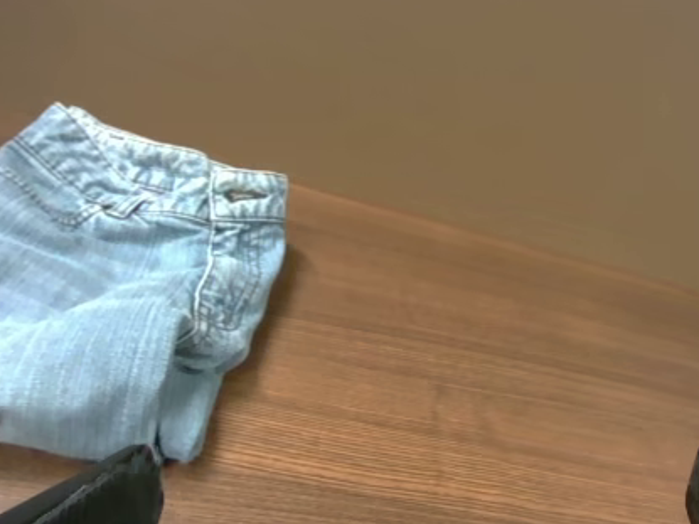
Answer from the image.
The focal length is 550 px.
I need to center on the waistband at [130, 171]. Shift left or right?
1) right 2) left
2) left
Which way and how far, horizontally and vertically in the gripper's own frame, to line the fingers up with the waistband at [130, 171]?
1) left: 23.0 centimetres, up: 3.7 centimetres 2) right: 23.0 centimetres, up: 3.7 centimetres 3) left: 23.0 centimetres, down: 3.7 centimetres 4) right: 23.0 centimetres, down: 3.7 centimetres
3) left: 23.0 centimetres, down: 3.7 centimetres
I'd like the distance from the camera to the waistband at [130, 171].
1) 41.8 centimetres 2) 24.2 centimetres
1) 41.8 centimetres
